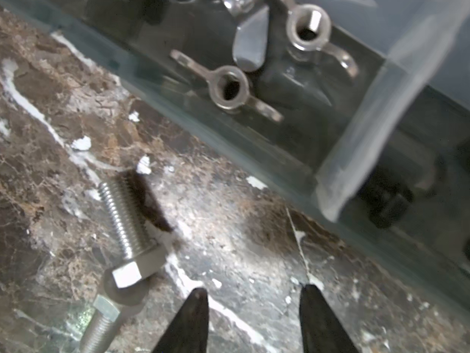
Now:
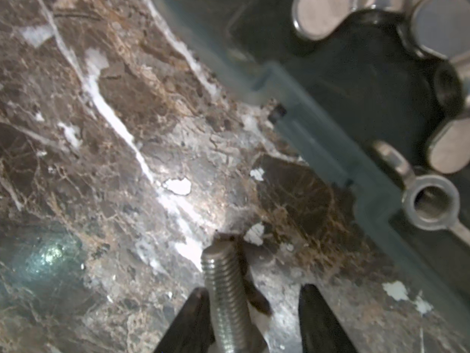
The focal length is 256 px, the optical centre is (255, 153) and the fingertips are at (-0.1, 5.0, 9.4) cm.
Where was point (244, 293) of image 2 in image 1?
[139, 212]
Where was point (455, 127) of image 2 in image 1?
[242, 32]
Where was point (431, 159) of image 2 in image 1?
[234, 60]
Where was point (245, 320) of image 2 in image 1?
[138, 228]
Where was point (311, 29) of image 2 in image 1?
out of view
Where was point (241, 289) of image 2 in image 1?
[133, 207]
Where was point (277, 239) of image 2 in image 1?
[160, 164]
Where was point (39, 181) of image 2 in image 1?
out of view
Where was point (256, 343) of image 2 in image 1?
[151, 245]
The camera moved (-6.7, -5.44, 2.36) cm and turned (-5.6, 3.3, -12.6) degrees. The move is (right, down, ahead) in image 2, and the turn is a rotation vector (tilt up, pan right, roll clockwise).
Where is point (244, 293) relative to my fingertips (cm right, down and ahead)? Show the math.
Same point in image 1: (139, 212)
Lens distortion: small
Without the rotation = (139, 212) rotated by (5.6, -3.3, 12.6) degrees = (115, 159)
Parallax in y = 159 - 293 = -134 px
Pixels from centre = 159 - 153 = 6 px
Depth = (focal length * move down - pixels from centre * move ahead) / parallax = (256 * (-5.44) - 6 * 2.36) / (-134) = (-1392.64 - 14.16) / (-134) = -1406.8 / (-134) = 10.5 cm
Right of the camera ~ -0.4 cm
Down from the camera ~ 5.4 cm
Offset = (right, down, depth) - fingertips = (-0.4, 5.4, 10.5) - (-0.1, 5.0, 9.4) = (-0.3, 0.4, 1.1) cm
Is that point where the fingertips would close? maybe
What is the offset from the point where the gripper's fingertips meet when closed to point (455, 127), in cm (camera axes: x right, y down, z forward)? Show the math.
Same point in image 1: (242, 32)
Lens distortion: small
Without the rotation = (242, 32) rotated by (5.6, -3.3, 12.6) degrees = (257, -2)
Parallax in x = 257 - 455 = -198 px
Pixels from centre = 257 - 255 = 2 px
Depth = (focal length * move right - pixels from centre * move ahead) / parallax = (256 * (-6.7) - 2 * 2.36) / (-198) = (-1715.2 - 4.72) / (-198) = -1719.92 / (-198) = 8.7 cm
Right of the camera = (x - centre x) * depth / focal length = (455 - 255) * 8.7 / 256 = 6.8 cm
Down from the camera = (y - centre y) * depth / focal length = (127 - 153) * 8.7 / 256 = -0.9 cm
Offset = (right, down, depth) - fingertips = (6.8, -0.9, 8.7) - (-0.1, 5.0, 9.4) = (6.9, -5.9, -0.7) cm
Is that point where the fingertips would close? no
